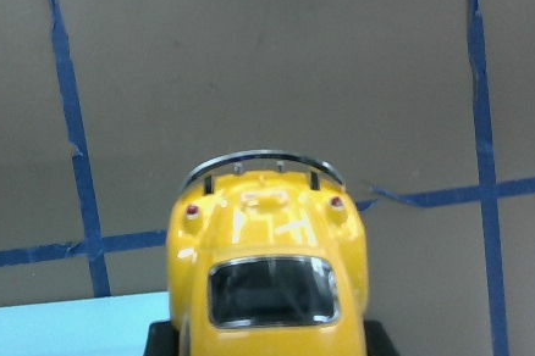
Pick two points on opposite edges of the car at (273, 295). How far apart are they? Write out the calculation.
Physical span ≈ 4.6 cm
Opposite edges: (170, 297), (367, 295)
Span in the image = √((367 - 170)² + (297 - 295)²) = 197 px
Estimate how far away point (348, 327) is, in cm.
11.5
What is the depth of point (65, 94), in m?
0.33
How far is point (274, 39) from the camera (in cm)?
32.6
